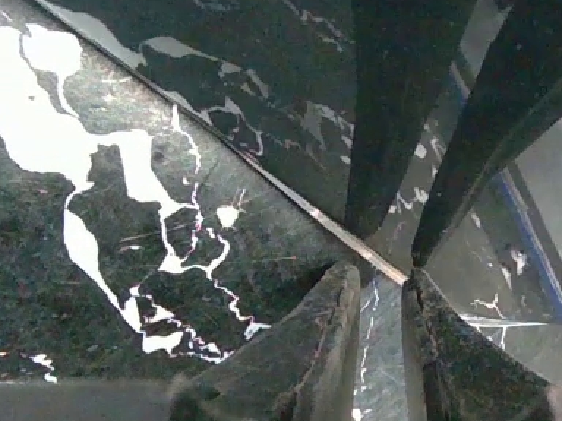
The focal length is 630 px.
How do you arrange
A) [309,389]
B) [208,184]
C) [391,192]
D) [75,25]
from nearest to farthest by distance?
[309,389], [75,25], [208,184], [391,192]

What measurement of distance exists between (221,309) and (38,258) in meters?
0.038

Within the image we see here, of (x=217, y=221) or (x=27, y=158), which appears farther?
(x=217, y=221)

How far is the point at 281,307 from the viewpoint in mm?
144

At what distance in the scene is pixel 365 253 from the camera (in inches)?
5.93

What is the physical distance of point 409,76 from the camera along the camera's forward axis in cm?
13.0

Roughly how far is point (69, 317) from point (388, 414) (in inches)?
3.88

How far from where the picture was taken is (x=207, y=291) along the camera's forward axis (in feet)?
0.433

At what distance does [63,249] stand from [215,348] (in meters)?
0.041

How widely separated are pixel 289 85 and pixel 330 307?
4.3 cm

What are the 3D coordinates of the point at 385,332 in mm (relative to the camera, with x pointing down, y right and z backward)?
(32, 28, -165)

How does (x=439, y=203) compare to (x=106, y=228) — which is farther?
(x=439, y=203)

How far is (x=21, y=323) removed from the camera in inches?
4.54

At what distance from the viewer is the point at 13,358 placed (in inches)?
4.61

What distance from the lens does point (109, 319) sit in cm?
12.3

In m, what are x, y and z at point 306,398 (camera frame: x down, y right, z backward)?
(0.022, 0.003, -0.076)

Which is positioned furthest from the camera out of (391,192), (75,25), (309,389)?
(391,192)

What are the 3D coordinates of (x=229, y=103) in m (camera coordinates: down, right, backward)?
(-0.020, -0.009, -0.119)

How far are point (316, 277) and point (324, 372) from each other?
55mm

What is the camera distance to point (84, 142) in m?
0.109

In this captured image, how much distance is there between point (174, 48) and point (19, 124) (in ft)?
0.088

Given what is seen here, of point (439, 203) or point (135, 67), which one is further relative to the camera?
point (439, 203)

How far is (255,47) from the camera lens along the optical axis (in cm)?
11.7
